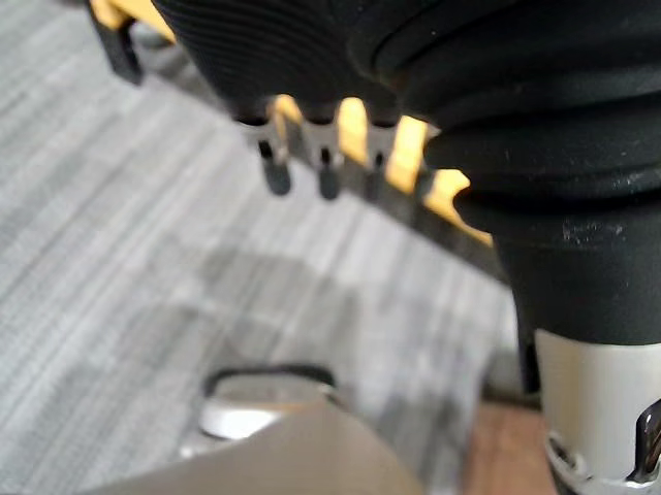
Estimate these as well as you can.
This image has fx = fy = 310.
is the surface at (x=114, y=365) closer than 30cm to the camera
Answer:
nope
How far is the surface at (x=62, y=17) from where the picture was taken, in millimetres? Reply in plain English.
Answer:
The distance between the lens and the surface at (x=62, y=17) is 514mm.
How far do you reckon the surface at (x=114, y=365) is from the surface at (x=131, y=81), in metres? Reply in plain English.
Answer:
The direct distance between the surface at (x=114, y=365) and the surface at (x=131, y=81) works out to 0.451m.
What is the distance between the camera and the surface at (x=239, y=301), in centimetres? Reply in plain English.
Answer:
From the viewpoint of this photo, the surface at (x=239, y=301) is 48.3cm away.
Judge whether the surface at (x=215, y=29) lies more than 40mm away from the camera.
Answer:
yep
